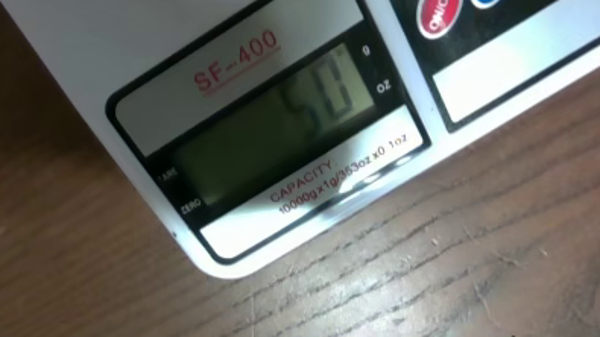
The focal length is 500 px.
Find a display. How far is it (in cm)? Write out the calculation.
Location: (287, 122)
Endpoints: (192, 182), (360, 76)
Size in the image = √((360 − 192)² + (182 − 76)²) = 199 px
Actual size ≈ 5.2 cm
Distance from the camera = focal length × actual size ÷ size in the image = 500 × 5.2 ÷ 199 = 13.1 cm
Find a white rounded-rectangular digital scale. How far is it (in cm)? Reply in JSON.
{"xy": [283, 66], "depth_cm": 12.3}
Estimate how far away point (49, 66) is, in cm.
11.8
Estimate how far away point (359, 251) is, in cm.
16.0
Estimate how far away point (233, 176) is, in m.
0.13
